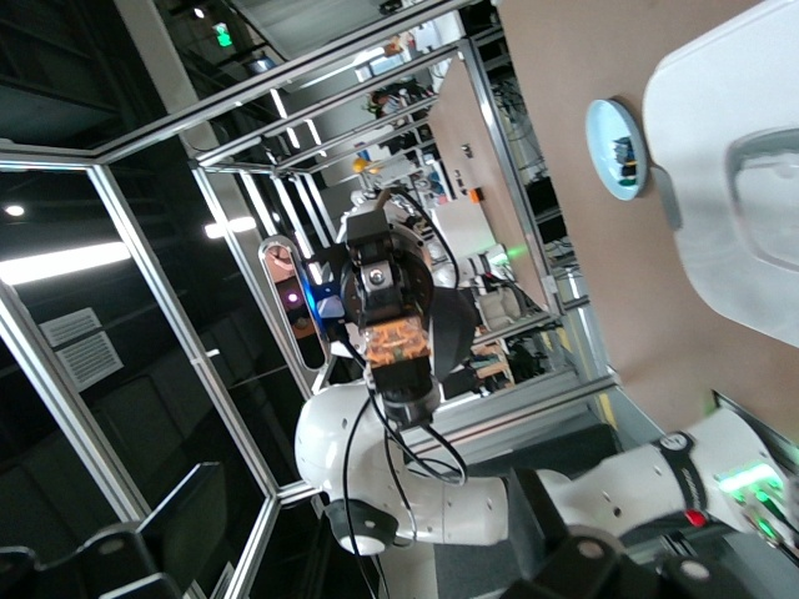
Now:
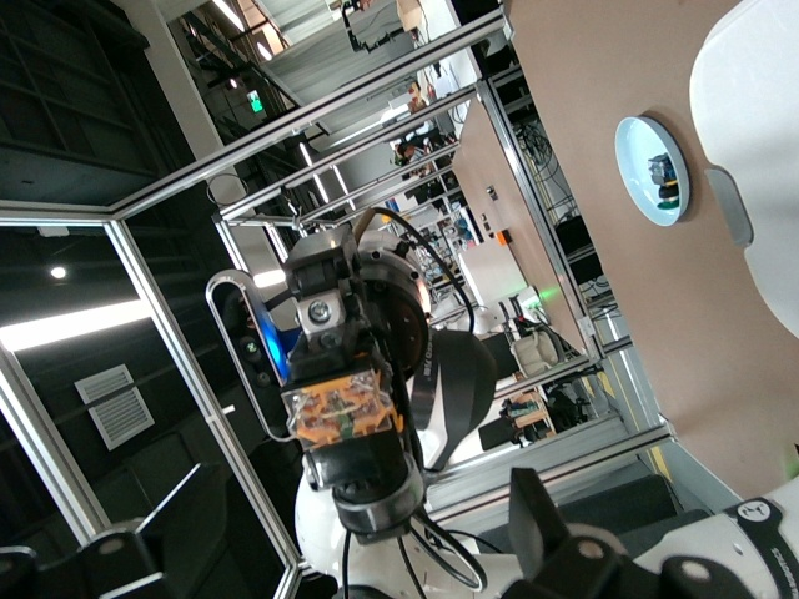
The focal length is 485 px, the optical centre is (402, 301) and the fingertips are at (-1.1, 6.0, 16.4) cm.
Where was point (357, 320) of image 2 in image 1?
[399, 282]
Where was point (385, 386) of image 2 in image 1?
[423, 327]
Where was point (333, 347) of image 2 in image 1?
[391, 301]
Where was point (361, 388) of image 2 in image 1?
[410, 328]
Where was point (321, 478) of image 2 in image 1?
[375, 385]
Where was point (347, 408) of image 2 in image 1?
[400, 341]
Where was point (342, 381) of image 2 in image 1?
[398, 323]
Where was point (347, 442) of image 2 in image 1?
[398, 362]
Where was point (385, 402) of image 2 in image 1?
[425, 337]
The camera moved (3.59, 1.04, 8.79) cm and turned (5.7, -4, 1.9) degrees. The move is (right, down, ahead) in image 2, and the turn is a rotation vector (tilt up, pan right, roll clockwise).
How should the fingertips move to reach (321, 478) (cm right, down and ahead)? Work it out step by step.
Match in image 1: (375, 385)
Lens distortion: small
Corrected for the turn = (375, 385) rotated by (-5.7, 4, -1.9) degrees = (412, 436)
Shift in x = 412 - 321 = 91 px
Pixels from centre = 412 - 402 = 10 px
Depth = (focal length · move right - pixels from centre · move ahead) / shift = (485 · 3.59 - 10 · 8.79) / 91 = (1741.15 - 87.9) / 91 = 1653.25 / 91 = 18.2 cm
Right of the camera = (x - centre x) · depth / focal length = (321 - 402) · 18.2 / 485 = -3.0 cm
Down from the camera = (y - centre y) · depth / focal length = (478 - 301) · 18.2 / 485 = 6.6 cm
Offset = (right, down, depth) - fingertips = (-3.0, 6.6, 18.2) - (-1.1, 6.0, 16.4) = (-1.9, 0.6, 1.8) cm
Is that point where the fingertips would close? no
